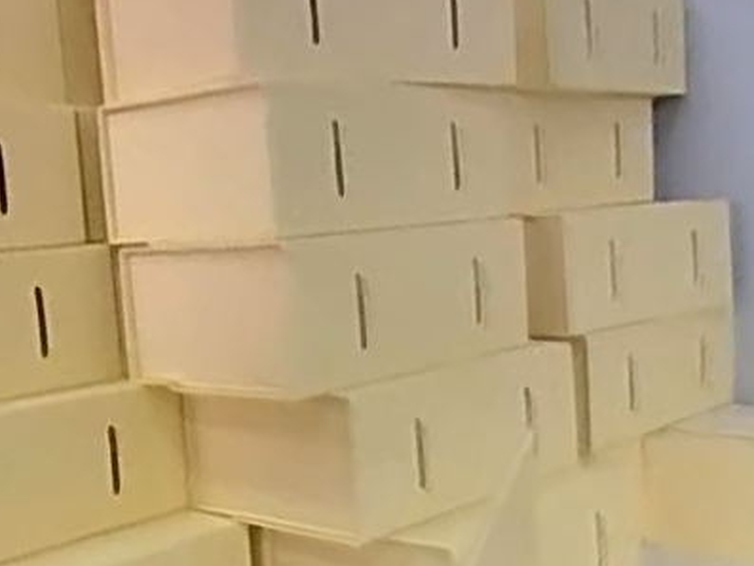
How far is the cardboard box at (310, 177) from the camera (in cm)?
54.2
